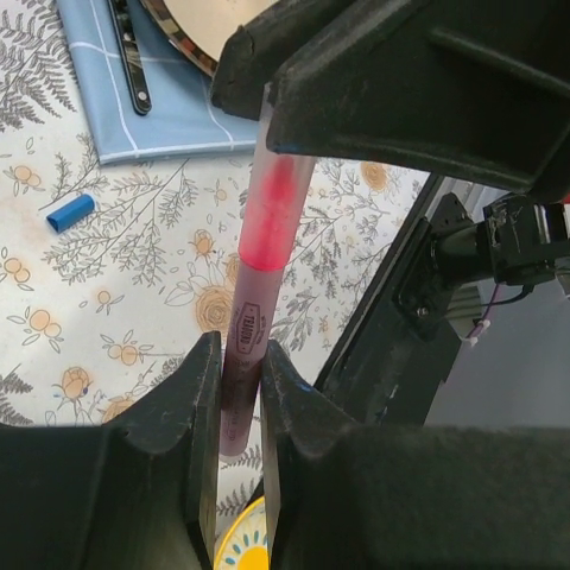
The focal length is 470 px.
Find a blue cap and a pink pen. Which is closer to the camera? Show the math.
Blue cap: pixel (81, 207), depth ≈ 30.4 cm
Pink pen: pixel (282, 177), depth ≈ 9.8 cm
Depths: 9.8 < 30.4
Closer: pink pen
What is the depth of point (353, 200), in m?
0.477
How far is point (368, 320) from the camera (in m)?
0.452
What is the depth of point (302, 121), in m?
0.085
